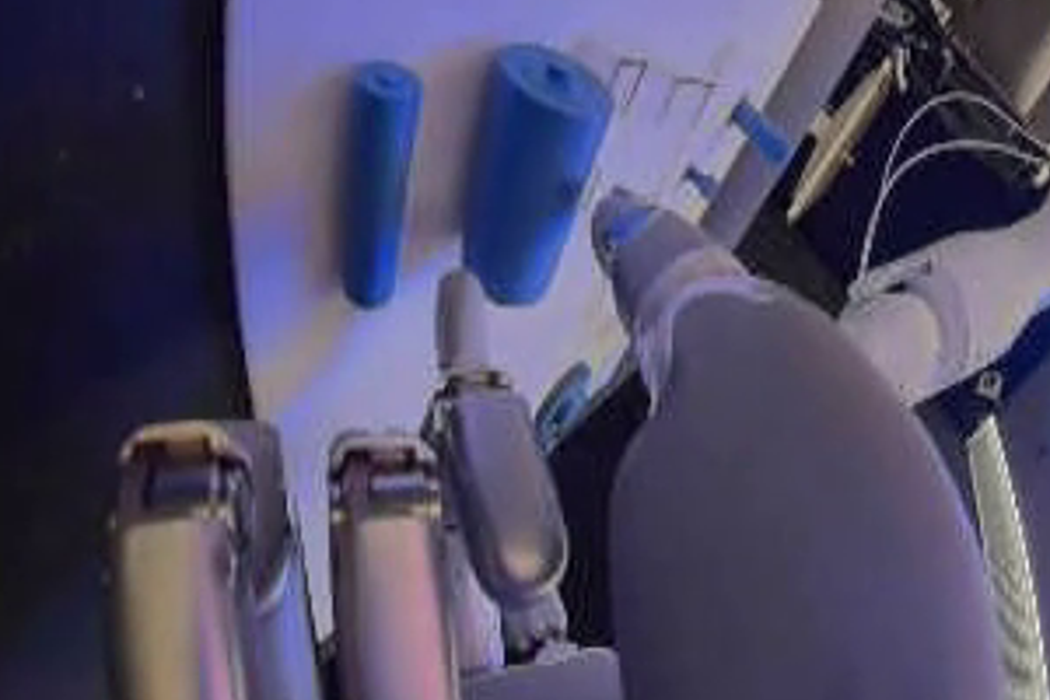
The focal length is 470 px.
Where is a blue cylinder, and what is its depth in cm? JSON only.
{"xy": [383, 120], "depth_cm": 8.5}
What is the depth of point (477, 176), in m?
0.130
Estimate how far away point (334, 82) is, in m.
0.085
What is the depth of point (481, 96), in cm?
12.1
